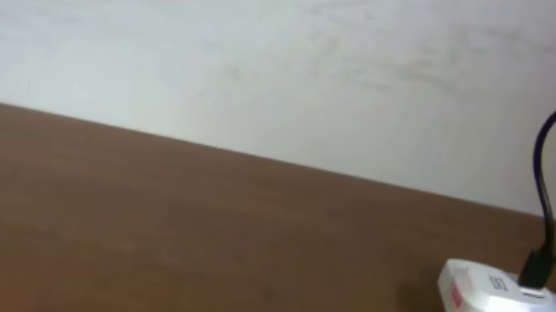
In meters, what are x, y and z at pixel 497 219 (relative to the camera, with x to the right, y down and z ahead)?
(0.245, 0.074, 0.610)

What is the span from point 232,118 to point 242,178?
0.290 ft

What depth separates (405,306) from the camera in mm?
418

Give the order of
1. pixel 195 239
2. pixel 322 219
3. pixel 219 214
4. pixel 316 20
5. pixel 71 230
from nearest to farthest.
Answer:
pixel 71 230 → pixel 195 239 → pixel 219 214 → pixel 322 219 → pixel 316 20

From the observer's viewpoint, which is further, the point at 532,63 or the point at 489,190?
the point at 489,190

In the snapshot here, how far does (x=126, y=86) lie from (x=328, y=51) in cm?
24.7

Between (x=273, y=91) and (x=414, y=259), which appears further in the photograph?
(x=273, y=91)

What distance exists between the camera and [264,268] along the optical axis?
42.3cm

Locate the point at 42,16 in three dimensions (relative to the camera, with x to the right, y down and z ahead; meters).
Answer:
(-0.288, -0.173, 0.583)

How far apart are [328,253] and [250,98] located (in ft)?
0.745

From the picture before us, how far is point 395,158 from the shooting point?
24.63 inches

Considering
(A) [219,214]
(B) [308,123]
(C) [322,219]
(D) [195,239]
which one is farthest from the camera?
(B) [308,123]

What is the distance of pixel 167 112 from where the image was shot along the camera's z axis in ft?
2.038

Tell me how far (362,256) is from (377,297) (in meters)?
0.058

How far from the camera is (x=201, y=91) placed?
60.8 centimetres

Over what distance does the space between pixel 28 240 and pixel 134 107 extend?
0.275 metres

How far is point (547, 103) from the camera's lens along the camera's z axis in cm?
59.2

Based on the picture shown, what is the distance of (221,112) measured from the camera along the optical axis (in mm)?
617

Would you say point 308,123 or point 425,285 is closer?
point 425,285

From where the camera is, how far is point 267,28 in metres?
0.577

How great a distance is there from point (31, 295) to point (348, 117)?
0.408 metres

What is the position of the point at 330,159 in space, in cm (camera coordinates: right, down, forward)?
(6.1, 0.6, 63.2)

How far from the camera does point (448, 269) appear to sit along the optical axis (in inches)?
17.28
